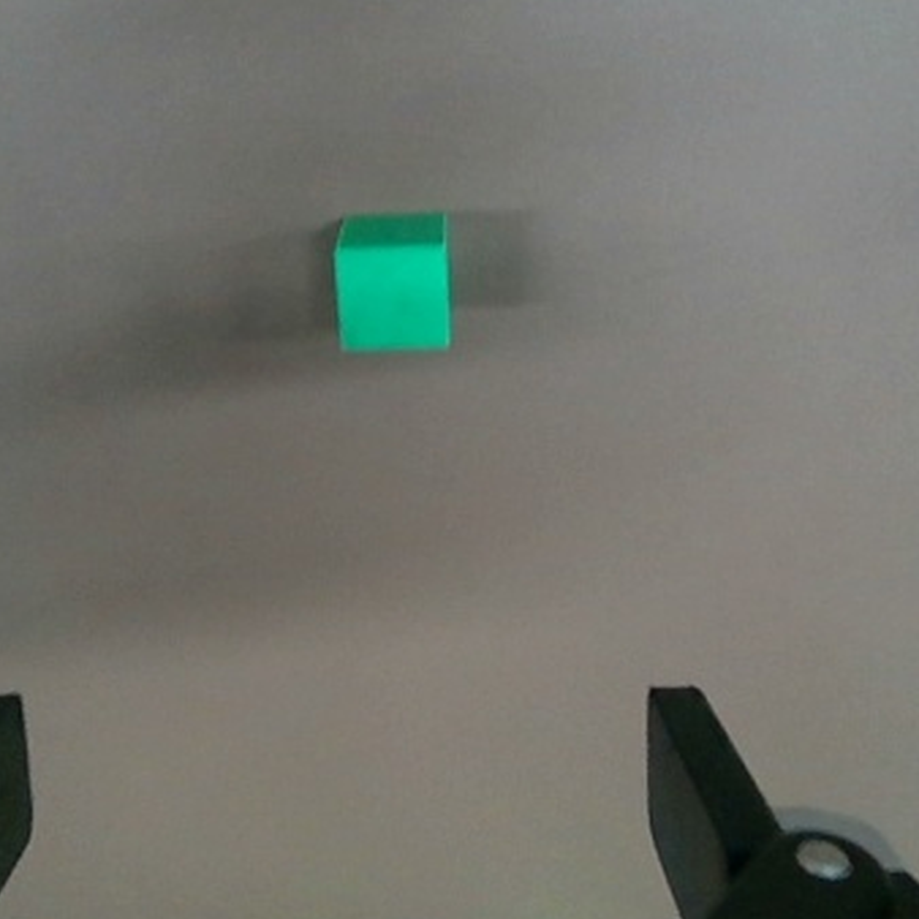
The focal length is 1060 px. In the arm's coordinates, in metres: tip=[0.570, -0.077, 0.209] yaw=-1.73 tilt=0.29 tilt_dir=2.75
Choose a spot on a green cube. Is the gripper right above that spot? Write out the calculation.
Green cube: pixel (392, 256)
Where the gripper would land: (408, 276)
Gap right in the image ≈ -0.005 m
Gap up in the image ≈ 0.006 m
Image right, in the arm's axes = (cos(yaw), sin(yaw)) = (cos(-1.73), sin(-1.73)) = (-0.159, -0.987)
Image up, in the arm's axes = (-sin(yaw), cos(yaw)) = (0.987, -0.159)
Move = gap right × image right + gap up × image up = -0.005 × (-0.159, -0.987) + 0.006 × (0.987, -0.159) = (0.007, 0.004) m
New position = tip + move = (0.570, -0.077) + (0.007, 0.004) = (0.577, -0.073) m
Distance to move = √(0.007² + 0.004²) = 0.008 m
Lined up (within 0.02 m)? 0.008 < 0.02, so yes
